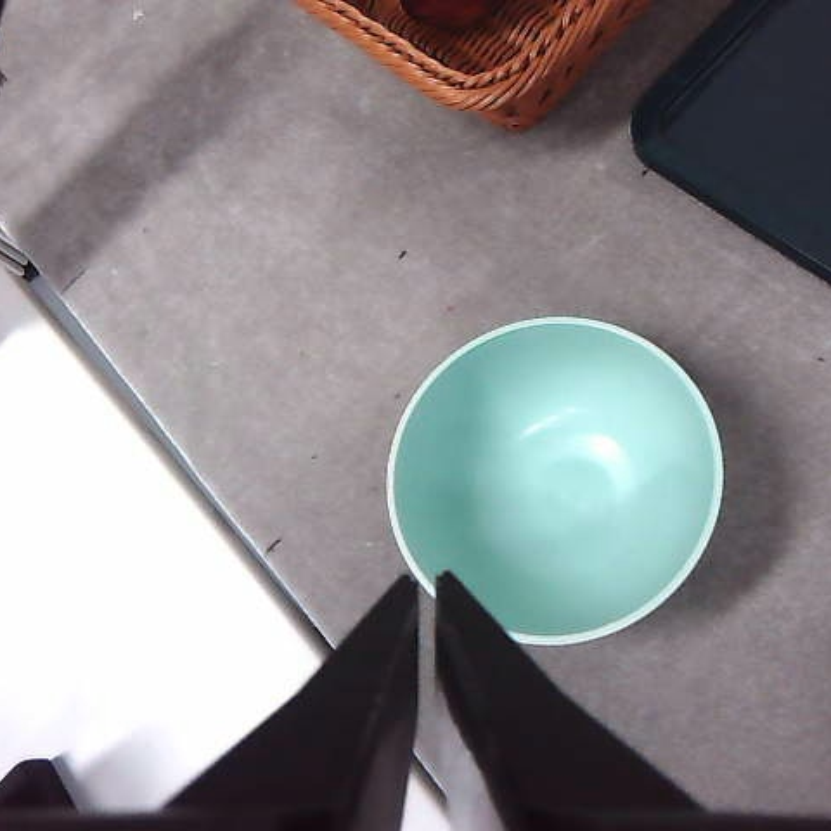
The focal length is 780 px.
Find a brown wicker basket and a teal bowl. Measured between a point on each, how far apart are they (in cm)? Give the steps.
Brown wicker basket: at (506, 70), depth ≈ 33.2 cm
Teal bowl: at (556, 468), depth ≈ 33.3 cm
Difference in the image plane ≈ 17.1 cm
Depth difference = 33.3 - 33.2 = 0.1 cm
Total distance = √(difference in the image plane² + depth difference²) = √(17.1² + 0.1²) = 17.1 cm
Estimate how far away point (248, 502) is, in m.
0.378
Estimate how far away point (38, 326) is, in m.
0.463
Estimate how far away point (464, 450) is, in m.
0.328
